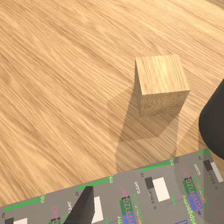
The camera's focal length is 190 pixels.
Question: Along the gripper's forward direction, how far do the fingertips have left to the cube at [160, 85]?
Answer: 3.6 in.

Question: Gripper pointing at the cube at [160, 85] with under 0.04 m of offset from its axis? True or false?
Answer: False.

